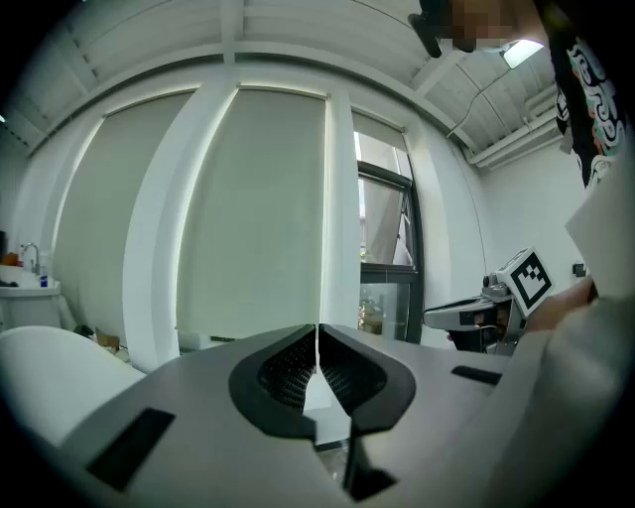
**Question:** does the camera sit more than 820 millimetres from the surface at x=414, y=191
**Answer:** yes

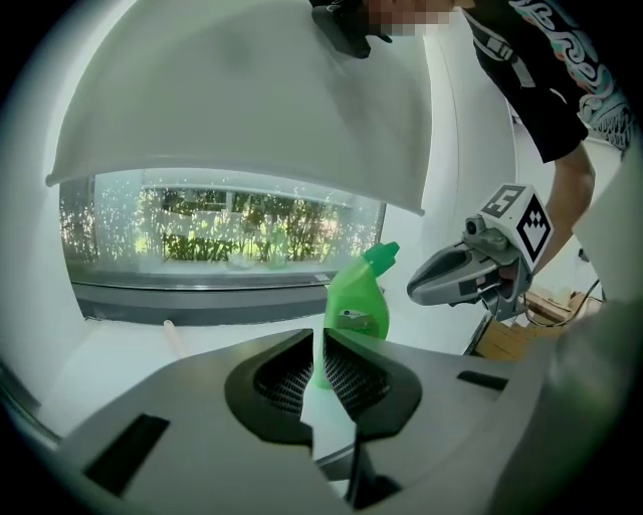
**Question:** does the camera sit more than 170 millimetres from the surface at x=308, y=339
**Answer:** no

